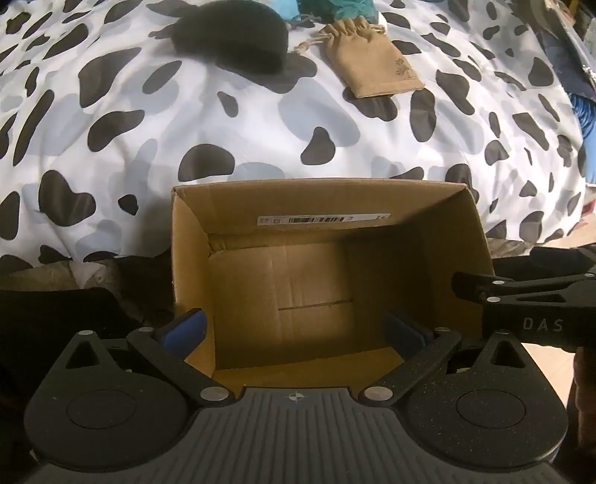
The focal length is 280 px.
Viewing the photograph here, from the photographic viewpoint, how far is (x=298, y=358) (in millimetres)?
310

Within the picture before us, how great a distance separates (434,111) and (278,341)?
1.091 feet

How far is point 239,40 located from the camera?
0.202 m

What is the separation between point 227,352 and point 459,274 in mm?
256

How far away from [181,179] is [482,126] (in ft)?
1.198

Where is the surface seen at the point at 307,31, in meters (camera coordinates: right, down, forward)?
(0.016, -0.287, 0.284)

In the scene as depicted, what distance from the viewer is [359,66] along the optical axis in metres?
0.249

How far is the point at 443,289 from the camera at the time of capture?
26.2cm

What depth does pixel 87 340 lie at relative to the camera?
2.84 inches

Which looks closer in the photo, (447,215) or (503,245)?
(447,215)

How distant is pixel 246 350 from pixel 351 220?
0.188 meters

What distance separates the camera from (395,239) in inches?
13.01

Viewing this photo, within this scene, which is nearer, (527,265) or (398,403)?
(398,403)

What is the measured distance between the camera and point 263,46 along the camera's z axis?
0.206 meters

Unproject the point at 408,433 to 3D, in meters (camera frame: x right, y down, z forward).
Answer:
(0.023, 0.038, 0.044)

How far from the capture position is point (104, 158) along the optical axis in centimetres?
19.7

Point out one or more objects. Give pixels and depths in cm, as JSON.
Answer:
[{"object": "empty cardboard box", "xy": [465, 238], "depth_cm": 23.0}]

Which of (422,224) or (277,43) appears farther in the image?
(422,224)
